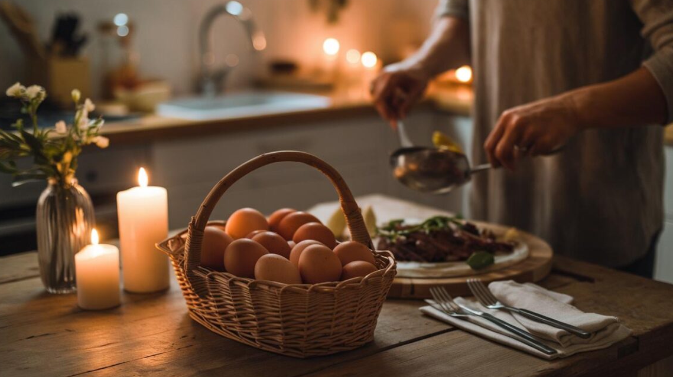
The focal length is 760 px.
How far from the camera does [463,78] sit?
3.22 meters

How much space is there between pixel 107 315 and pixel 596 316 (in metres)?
0.70

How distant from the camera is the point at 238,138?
8.52 feet

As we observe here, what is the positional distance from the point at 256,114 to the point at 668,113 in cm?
152

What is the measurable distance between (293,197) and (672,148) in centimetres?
127

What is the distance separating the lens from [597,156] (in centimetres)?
160

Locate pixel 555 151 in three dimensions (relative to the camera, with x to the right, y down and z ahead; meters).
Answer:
(0.39, -0.07, 1.37)

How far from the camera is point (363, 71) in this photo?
11.4 ft

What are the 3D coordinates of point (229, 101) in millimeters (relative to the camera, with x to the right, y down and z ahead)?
(-449, -367, 3193)

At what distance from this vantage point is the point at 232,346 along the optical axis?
1.01 m

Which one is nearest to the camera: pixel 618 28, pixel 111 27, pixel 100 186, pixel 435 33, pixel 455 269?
pixel 455 269

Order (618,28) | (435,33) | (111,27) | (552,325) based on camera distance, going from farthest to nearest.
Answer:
(111,27), (435,33), (618,28), (552,325)

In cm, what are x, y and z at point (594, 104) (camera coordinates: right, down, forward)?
(45, -15, 134)

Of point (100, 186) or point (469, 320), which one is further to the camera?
point (100, 186)

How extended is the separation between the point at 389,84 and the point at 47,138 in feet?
2.56

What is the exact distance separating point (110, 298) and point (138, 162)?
1.33 metres

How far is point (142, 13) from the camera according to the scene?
3044 mm

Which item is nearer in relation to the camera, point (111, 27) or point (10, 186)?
point (10, 186)

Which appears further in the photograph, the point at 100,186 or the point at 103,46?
the point at 103,46

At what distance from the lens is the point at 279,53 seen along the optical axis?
346cm

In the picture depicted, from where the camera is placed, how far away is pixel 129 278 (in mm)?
1216

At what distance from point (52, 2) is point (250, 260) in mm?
2212

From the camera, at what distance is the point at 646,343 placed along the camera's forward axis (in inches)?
40.7
